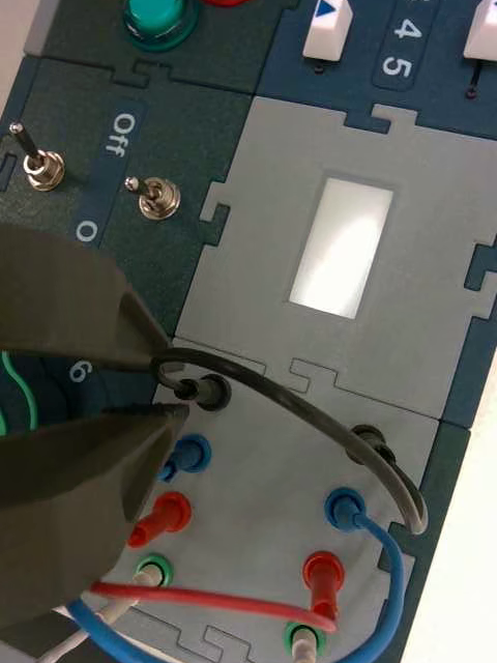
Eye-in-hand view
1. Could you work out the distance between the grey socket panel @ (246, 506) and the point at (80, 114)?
6.8 in
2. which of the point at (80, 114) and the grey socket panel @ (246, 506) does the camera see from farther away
the point at (80, 114)
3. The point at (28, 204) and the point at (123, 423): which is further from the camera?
the point at (28, 204)
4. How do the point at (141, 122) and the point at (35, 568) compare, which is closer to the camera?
the point at (35, 568)
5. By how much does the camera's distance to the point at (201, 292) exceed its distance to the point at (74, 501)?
3.8 in
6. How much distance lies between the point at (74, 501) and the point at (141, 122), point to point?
6.3 in
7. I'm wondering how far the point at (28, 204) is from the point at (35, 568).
6.4 in
